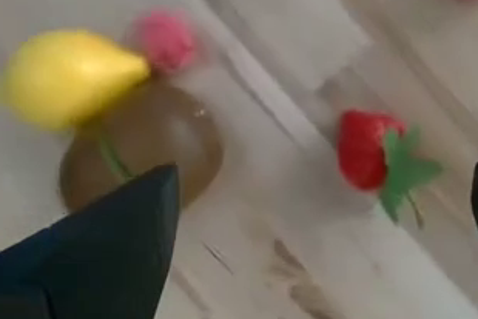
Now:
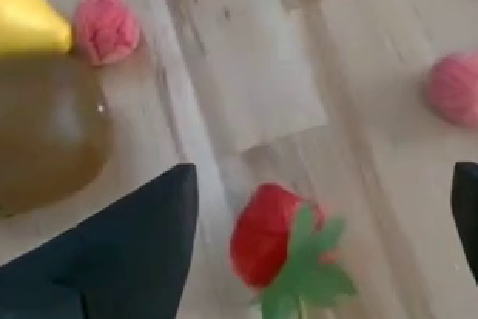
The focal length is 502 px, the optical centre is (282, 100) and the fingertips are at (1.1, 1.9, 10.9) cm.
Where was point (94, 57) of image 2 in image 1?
[169, 70]
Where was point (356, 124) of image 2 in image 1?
[395, 31]
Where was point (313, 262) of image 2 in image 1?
[408, 162]
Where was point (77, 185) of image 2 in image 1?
[213, 172]
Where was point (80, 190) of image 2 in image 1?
[215, 173]
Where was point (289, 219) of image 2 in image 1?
[379, 140]
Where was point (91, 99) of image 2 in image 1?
[191, 109]
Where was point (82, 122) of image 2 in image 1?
[197, 132]
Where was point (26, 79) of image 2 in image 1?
[143, 120]
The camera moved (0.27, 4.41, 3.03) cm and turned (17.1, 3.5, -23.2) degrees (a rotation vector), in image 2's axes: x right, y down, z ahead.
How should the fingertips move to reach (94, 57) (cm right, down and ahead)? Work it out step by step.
Same point in image 1: (169, 70)
Lens distortion: small
With the camera's turn undone = (169, 70) rotated by (-17.1, -3.5, 23.2) degrees = (126, 168)
Disparity in y = 168 - 57 = 111 px
Pixels from centre = 168 - 100 = 68 px
Depth = (focal length * move down - pixels from centre * move ahead) / disparity = (502 * 4.41 - 68 * 3.03) / 111 = (2213.82 - 206.04) / 111 = 2007.78 / 111 = 18.1 cm
Right of the camera = (x - centre x) * depth / focal length = (94 - 282) * 18.1 / 502 = -6.8 cm
Down from the camera = (y - centre y) * depth / focal length = (57 - 100) * 18.1 / 502 = -1.6 cm
Offset = (right, down, depth) - fingertips = (-6.8, -1.6, 18.1) - (1.1, 1.9, 10.9) = (-7.9, -3.5, 7.2) cm
Between the fingers? no
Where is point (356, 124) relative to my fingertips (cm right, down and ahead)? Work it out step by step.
Same point in image 1: (395, 31)
Lens distortion: small
With the camera's turn undone = (395, 31) rotated by (-17.1, -3.5, 23.2) degrees = (353, 222)
Disparity in y = 222 - 124 = 98 px
Pixels from centre = 222 - 100 = 122 px
Depth = (focal length * move down - pixels from centre * move ahead) / disparity = (502 * 4.41 - 122 * 3.03) / 98 = (2213.82 - 369.66) / 98 = 1844.16 / 98 = 18.8 cm
Right of the camera = (x - centre x) * depth / focal length = (356 - 282) * 18.8 / 502 = 2.8 cm
Down from the camera = (y - centre y) * depth / focal length = (124 - 100) * 18.8 / 502 = 0.9 cm
Offset = (right, down, depth) - fingertips = (2.8, 0.9, 18.8) - (1.1, 1.9, 10.9) = (1.7, -1.0, 7.9) cm
Between the fingers? no
